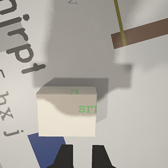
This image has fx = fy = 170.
- depth to the surface at column 27, row 54: 7.3 inches
- the surface at column 93, row 3 depth (from camera): 6.8 inches
- depth to the surface at column 42, row 79: 7.5 inches
- sensor-to-surface at column 18, row 17 distance: 6.9 inches
- measured depth of the box at column 66, row 111: 6.7 inches
- depth at the surface at column 63, row 27: 7.0 inches
- measured depth of the surface at column 80, row 63: 7.4 inches
- the surface at column 27, row 54–the box at column 66, row 111 distance: 3.0 inches
